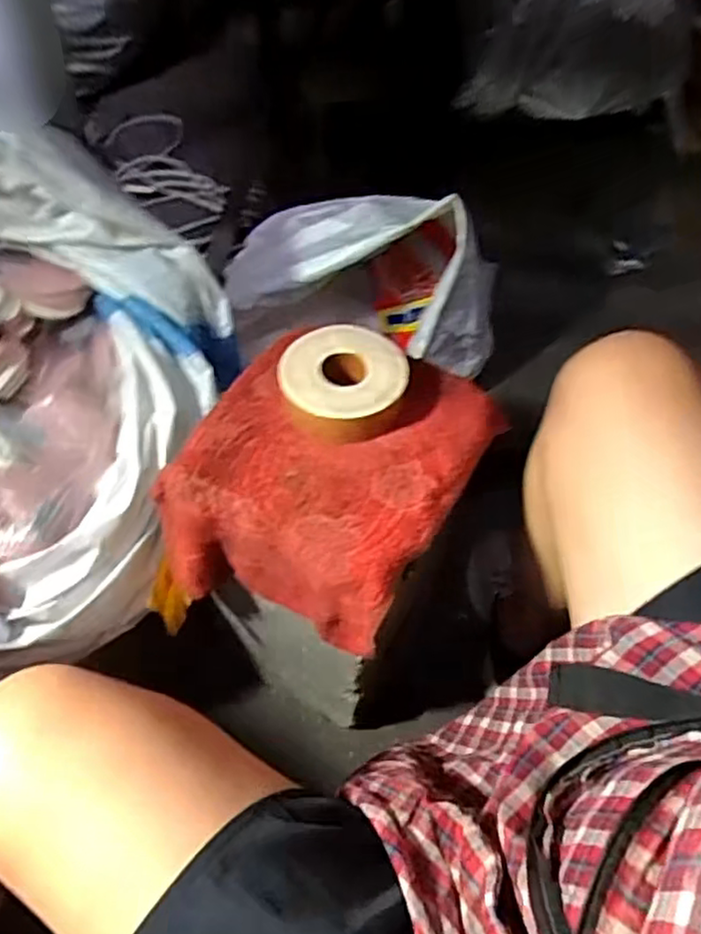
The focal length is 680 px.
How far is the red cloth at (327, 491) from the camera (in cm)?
57.4
